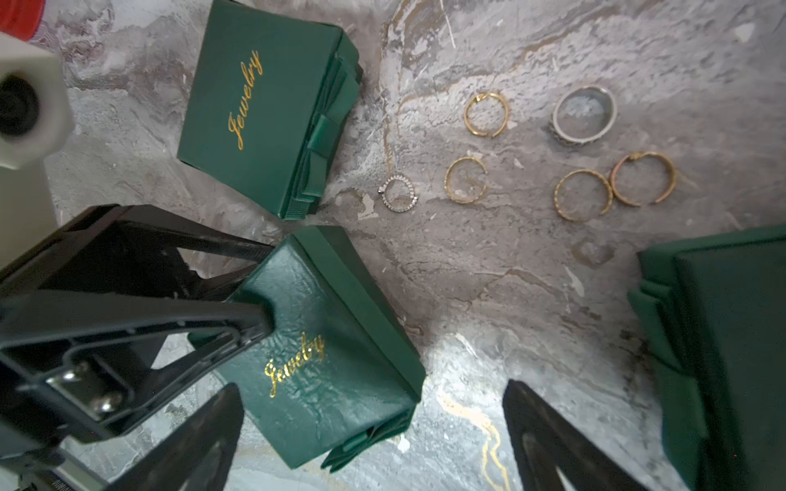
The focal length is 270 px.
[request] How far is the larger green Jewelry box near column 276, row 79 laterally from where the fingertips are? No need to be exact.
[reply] Best guess: 0.05 metres to the left.
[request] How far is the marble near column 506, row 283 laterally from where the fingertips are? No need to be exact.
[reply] Best guess: 0.06 metres to the right.
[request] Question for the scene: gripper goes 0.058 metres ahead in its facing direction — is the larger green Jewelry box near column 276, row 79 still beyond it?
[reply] Yes
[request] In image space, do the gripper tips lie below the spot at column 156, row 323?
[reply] Yes.
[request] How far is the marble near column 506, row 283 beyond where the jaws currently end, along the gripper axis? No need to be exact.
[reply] Approx. 0.05 metres.
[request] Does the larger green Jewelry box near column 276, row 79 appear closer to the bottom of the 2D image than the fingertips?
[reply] No.
